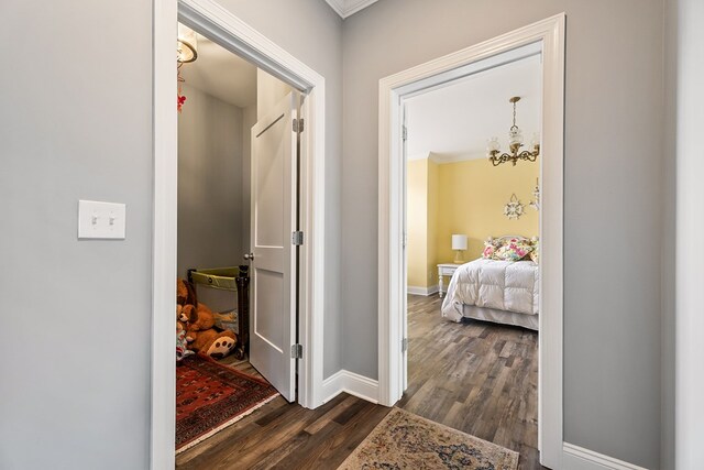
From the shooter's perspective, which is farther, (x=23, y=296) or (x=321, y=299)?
(x=321, y=299)

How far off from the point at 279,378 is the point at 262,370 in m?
0.32

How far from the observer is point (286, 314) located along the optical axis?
1.93 metres

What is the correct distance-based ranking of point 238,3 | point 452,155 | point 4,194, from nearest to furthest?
point 4,194 < point 238,3 < point 452,155

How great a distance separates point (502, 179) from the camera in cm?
559

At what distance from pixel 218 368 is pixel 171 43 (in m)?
2.20

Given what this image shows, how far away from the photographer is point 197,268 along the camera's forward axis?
3551 mm

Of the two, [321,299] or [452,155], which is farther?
[452,155]

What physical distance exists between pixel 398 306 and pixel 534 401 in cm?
107

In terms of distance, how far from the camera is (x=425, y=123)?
4.25 metres

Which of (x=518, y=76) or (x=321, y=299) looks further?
(x=518, y=76)

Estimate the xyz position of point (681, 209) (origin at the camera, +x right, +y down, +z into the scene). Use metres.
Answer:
(1.07, -0.08, 0.96)

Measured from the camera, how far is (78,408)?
0.93 meters

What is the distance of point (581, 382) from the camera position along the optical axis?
4.29 ft

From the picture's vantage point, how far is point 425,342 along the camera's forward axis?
10.1 feet

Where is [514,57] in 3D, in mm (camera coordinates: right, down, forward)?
(832, -908, 1521)

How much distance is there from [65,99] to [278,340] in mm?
1630

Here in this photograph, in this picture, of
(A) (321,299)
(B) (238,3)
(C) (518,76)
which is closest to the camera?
(B) (238,3)

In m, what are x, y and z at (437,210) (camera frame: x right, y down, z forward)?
(1.78, -0.51, 6.21)

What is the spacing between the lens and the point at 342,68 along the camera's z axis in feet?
6.97

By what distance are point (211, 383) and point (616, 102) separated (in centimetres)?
280

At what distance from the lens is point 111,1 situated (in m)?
1.00

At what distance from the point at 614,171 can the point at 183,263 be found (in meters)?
3.80
